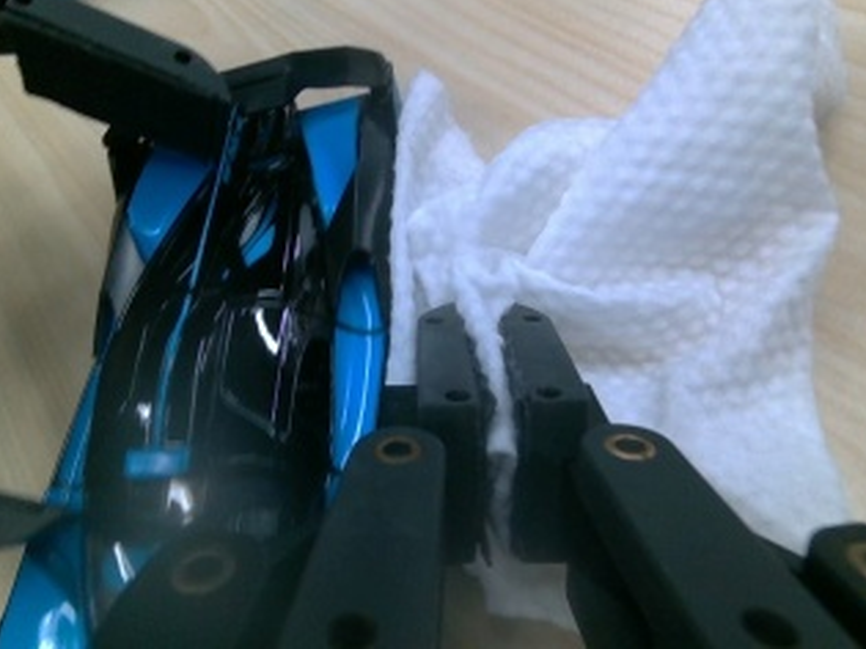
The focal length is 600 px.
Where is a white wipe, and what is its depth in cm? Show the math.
Position in the image: (644, 221)
Endpoints: (393, 273), (819, 268)
Size in pixels = √((819 − 393)² + (273 − 268)²) = 426 px
True size ≈ 6.5 cm
Distance from the camera = focal length × true size ÷ size in pixels = 600 × 6.5 ÷ 426 = 9.2 cm
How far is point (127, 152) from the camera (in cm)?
12.9
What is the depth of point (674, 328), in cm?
9.1
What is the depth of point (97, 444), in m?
0.096
